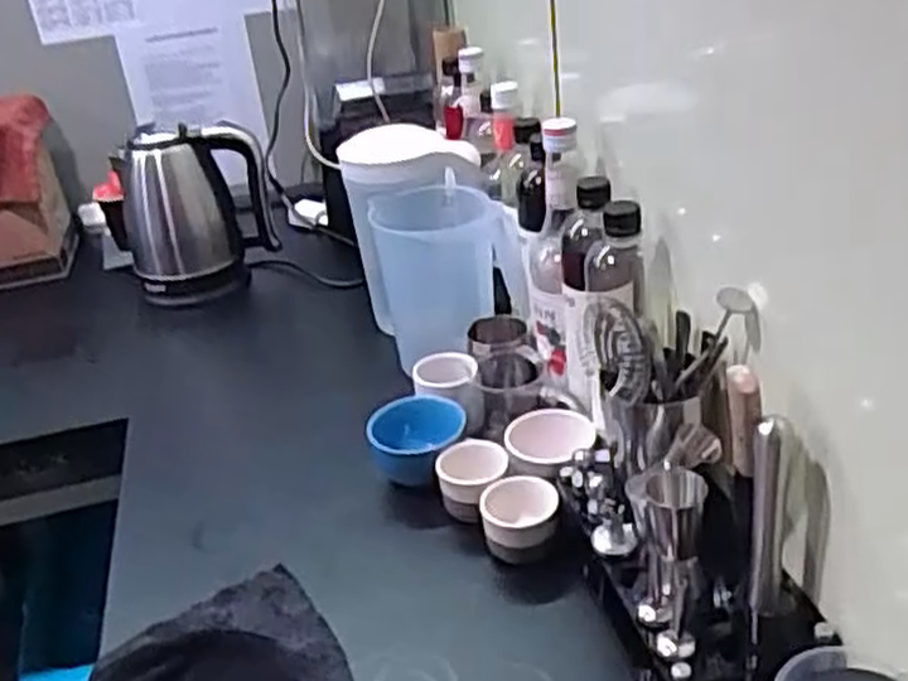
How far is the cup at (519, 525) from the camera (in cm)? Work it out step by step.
Opposite edges: (519, 475), (519, 564)
True span ≈ 7.7 cm
Span in pixels = 564 - 475 = 89 px
Focal length ≈ 950 px
Distance from the camera = focal length · true span / span in pixels = 950 · 7.7 / 89 = 82.2 cm
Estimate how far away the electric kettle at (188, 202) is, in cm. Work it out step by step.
Opposite edges: (179, 123), (216, 297)
True span ≈ 25.1 cm
Span in pixels = √((216 - 179)² + (297 - 123)²) = 178 px
Distance from the camera = focal length · true span / span in pixels = 950 · 25.1 / 178 = 134.0 cm
